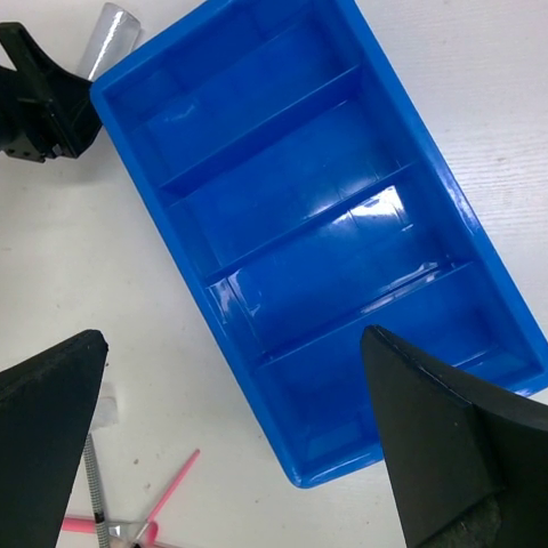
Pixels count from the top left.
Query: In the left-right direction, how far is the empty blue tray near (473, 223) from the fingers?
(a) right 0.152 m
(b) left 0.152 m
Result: (a)
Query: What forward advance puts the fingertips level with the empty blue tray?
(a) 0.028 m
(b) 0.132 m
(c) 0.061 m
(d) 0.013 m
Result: (b)
